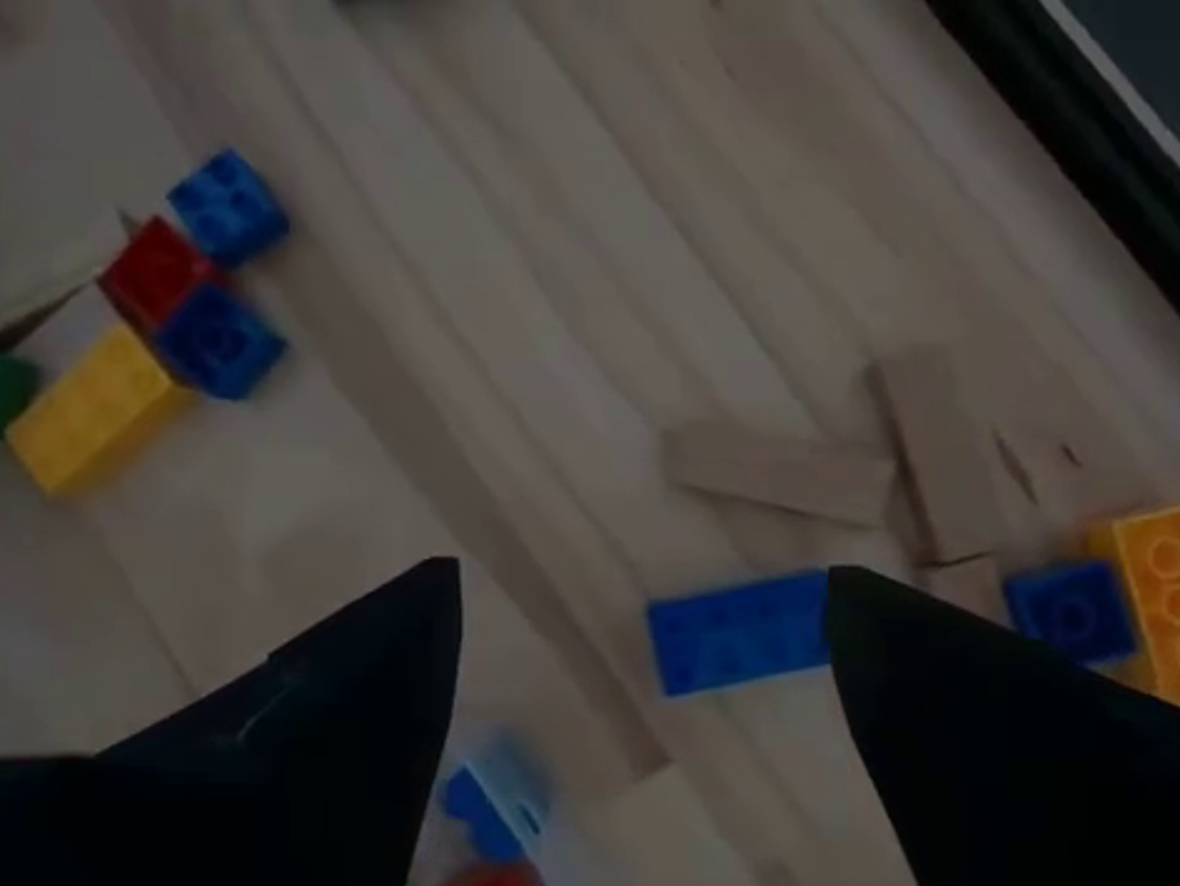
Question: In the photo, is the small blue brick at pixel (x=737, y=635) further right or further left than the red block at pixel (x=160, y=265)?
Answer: right

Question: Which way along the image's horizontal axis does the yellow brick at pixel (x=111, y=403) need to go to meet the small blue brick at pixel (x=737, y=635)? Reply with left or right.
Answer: right

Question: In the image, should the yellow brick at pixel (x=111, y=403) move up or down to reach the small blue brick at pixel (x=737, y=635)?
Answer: down

